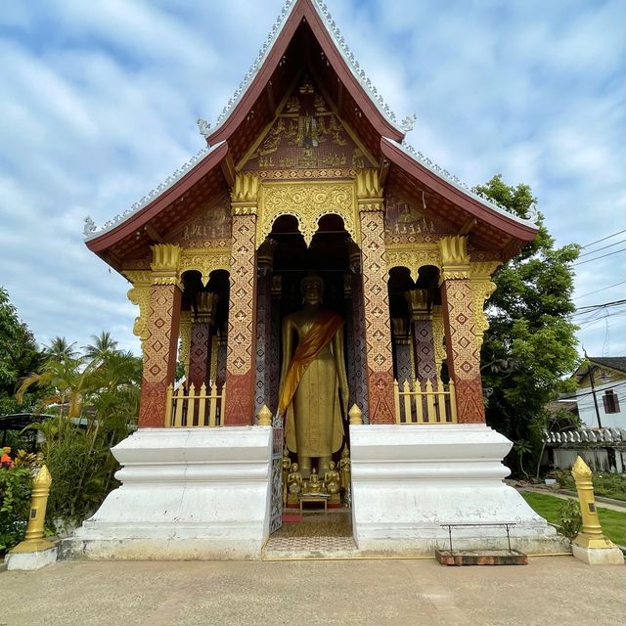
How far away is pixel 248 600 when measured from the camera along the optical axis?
3.66 meters

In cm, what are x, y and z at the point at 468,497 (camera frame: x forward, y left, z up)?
(529, -181, -215)

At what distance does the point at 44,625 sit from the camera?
3.23 m

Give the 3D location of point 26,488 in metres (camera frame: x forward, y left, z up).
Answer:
(5.56, 3.52, -2.16)

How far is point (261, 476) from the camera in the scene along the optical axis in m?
5.45

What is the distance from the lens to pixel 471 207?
587 cm

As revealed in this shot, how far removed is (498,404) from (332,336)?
8.80m

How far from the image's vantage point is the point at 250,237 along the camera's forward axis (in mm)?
6496

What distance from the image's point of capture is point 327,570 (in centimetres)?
443

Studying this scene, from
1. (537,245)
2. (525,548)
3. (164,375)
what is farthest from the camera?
(537,245)

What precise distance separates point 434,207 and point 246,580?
16.8 feet

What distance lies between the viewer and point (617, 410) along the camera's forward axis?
27.1 m

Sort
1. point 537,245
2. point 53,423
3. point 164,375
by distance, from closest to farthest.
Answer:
point 164,375 < point 53,423 < point 537,245

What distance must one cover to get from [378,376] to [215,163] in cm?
354

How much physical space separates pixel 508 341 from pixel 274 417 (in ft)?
31.9

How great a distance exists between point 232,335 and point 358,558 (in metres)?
3.08

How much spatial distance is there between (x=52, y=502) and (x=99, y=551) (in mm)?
1803

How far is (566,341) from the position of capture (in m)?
13.2

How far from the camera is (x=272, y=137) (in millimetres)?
7012

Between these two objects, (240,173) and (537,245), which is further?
(537,245)

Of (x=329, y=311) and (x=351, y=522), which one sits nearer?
(x=351, y=522)

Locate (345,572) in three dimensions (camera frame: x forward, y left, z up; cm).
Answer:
(436, -32, -250)

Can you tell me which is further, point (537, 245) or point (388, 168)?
point (537, 245)
